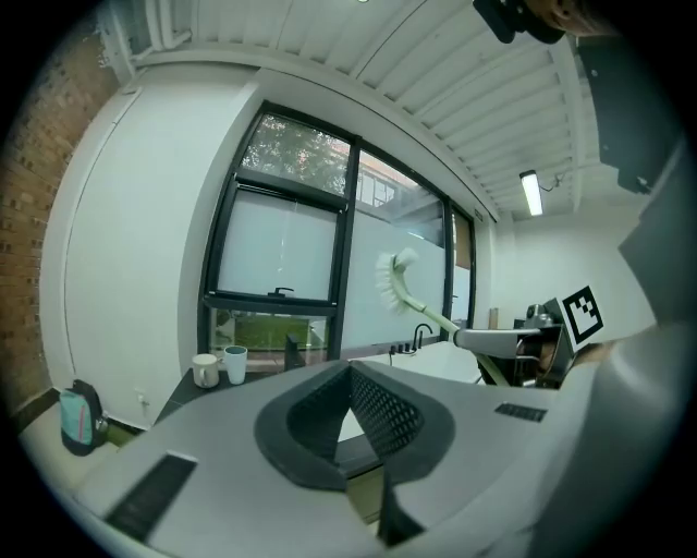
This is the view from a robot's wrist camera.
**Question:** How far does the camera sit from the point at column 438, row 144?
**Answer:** 1.80 metres.

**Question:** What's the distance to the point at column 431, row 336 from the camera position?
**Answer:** 2.30 metres.

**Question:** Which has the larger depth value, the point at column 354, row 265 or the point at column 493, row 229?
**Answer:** The point at column 493, row 229.

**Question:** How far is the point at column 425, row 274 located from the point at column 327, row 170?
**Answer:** 1.88 metres.

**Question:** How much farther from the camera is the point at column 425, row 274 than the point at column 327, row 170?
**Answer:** 0.78 metres.

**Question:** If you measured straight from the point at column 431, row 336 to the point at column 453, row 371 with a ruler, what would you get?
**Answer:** 0.94 metres.

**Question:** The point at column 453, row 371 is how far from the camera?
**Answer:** 1.39 metres.

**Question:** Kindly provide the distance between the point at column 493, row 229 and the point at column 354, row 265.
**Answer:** 3.83 metres.

